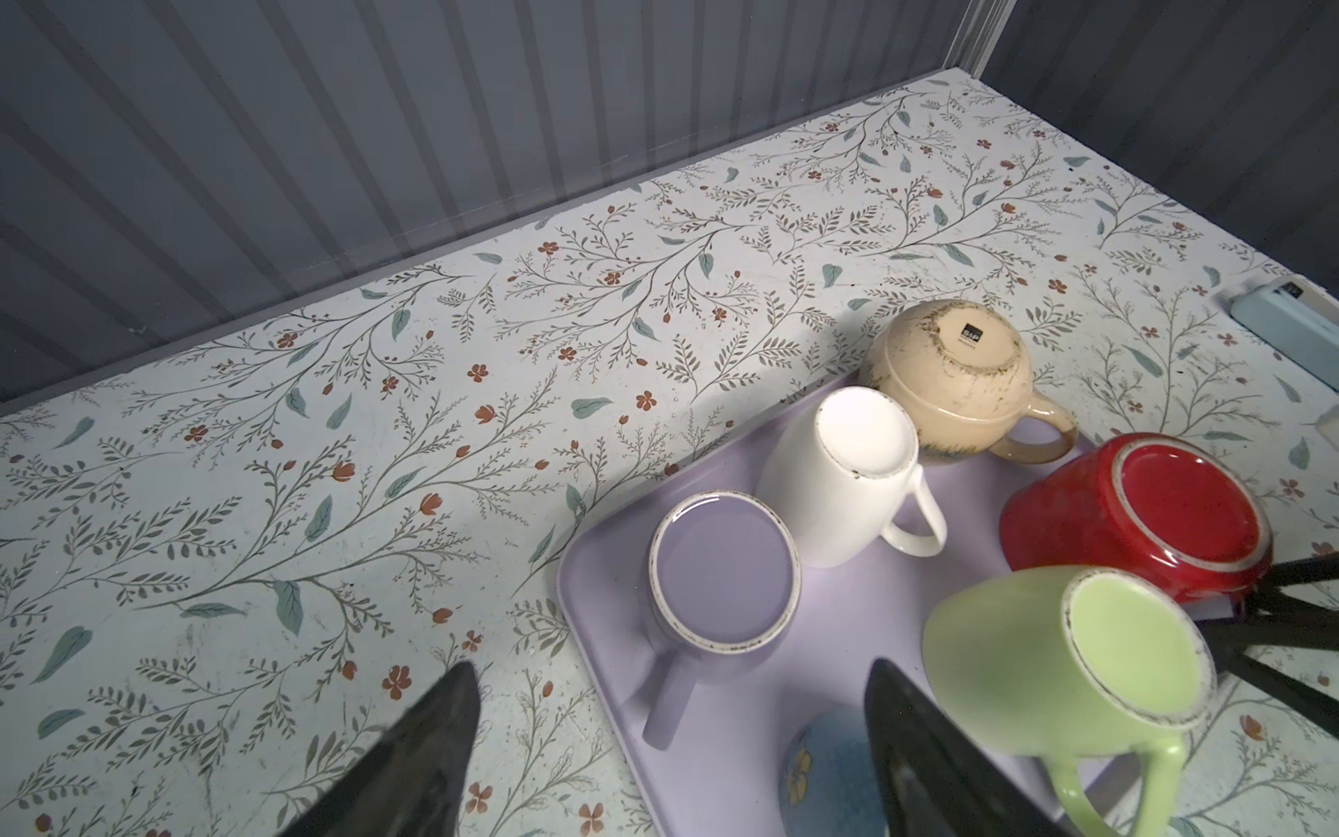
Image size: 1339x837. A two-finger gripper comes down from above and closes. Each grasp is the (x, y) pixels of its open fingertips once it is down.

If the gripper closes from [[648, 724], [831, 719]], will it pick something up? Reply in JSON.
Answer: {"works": false, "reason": "slips"}

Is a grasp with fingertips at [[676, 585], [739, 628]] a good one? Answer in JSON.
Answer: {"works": false, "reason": "too_narrow"}

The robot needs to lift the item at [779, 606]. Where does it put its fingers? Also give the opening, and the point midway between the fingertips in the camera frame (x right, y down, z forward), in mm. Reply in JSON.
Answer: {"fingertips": [[632, 617], [805, 621]], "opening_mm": 90, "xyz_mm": [25, 97, 243]}

